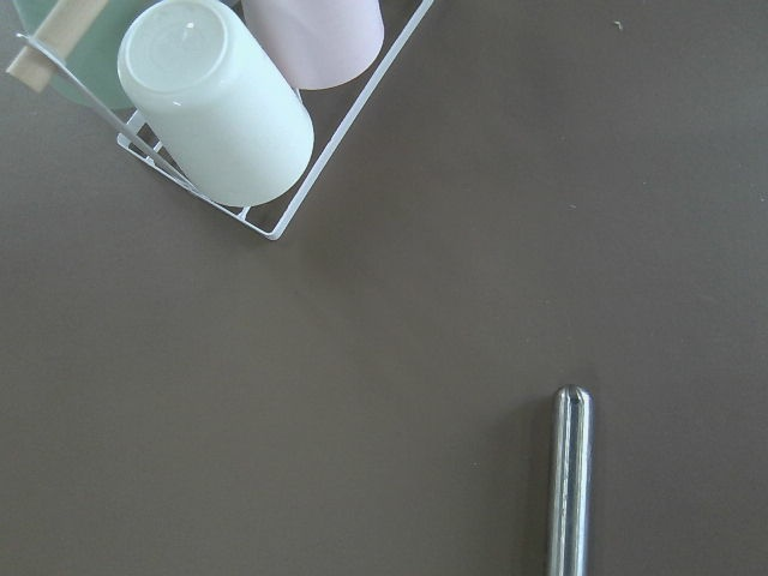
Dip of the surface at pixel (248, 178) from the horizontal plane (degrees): 78 degrees
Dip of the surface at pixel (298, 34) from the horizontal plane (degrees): 69 degrees
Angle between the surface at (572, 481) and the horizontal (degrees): 4 degrees
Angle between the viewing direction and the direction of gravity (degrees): 9 degrees
